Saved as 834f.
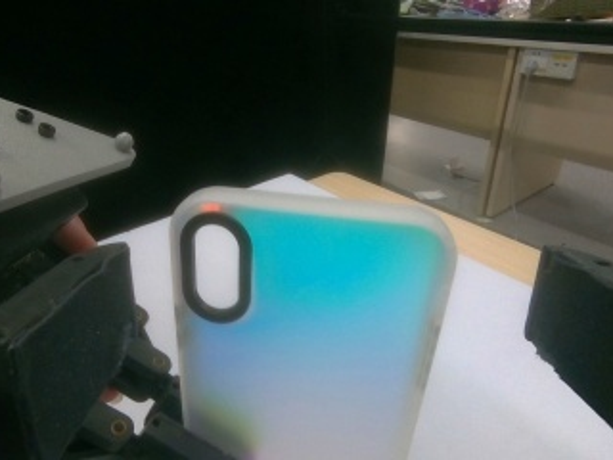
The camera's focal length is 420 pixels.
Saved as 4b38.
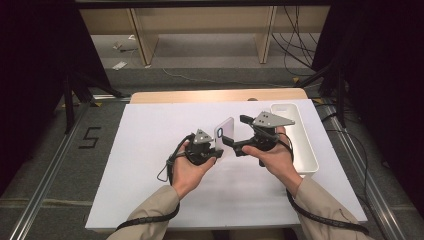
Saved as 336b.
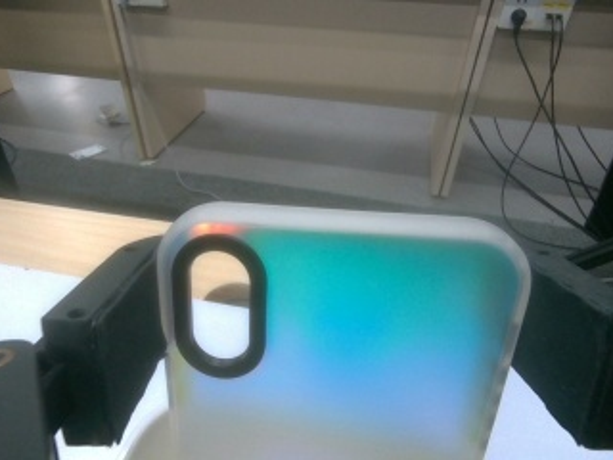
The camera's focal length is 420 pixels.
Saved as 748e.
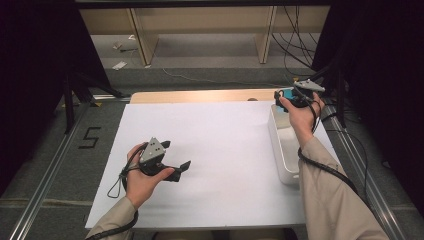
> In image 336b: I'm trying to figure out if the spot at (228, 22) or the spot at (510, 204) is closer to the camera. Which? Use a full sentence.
In the comparison between the spot at (228, 22) and the spot at (510, 204), the closer to the camera is the spot at (228, 22).
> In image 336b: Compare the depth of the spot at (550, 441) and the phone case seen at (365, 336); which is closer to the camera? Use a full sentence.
Comparing the spot at (550, 441) with the phone case seen at (365, 336), the nearer to the camera is the phone case seen at (365, 336).
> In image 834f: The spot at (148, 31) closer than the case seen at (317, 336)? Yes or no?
No.
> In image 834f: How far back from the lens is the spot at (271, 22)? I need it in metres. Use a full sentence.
The spot at (271, 22) has a depth from the camera of 1.32 meters.
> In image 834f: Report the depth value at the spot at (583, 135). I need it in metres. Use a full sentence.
The distance from the camera to the spot at (583, 135) comes out to 1.42 meters.
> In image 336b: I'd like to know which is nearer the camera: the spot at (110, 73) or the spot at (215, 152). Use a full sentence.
Of the spot at (215, 152) and the spot at (110, 73), the one nearer the lens is the spot at (110, 73).
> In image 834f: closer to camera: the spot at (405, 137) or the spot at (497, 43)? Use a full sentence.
Measured from the camera, the closer of the spot at (405, 137) and the spot at (497, 43) is the spot at (497, 43).
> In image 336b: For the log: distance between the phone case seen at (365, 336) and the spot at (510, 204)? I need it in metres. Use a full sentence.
The spot at (510, 204) lies at a distance from the phone case seen at (365, 336) of about 1.66 meters.
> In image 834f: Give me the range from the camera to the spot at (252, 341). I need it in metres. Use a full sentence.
The range from the camera to the spot at (252, 341) is 0.10 meters.
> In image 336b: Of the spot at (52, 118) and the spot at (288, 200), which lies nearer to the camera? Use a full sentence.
Of the spot at (52, 118) and the spot at (288, 200), the one in front from the camera's view is the spot at (288, 200).
